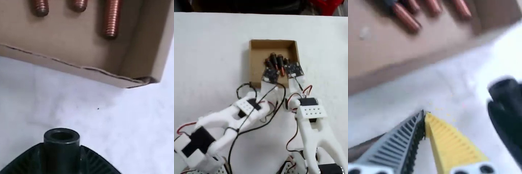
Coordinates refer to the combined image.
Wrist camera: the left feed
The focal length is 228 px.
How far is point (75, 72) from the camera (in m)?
0.141
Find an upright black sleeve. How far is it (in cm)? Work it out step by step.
Position in the image: (61, 169)
Edge pixels: (42, 163), (79, 166)
Apparent size = √((79 − 42)² + (166 − 163)²) = 37 px
Real size ≈ 2.1 cm
Distance from the camera = focal length × real size / apparent size = 228 × 2.1 / 37 = 12.9 cm
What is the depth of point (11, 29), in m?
0.145
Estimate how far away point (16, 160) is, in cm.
11.8
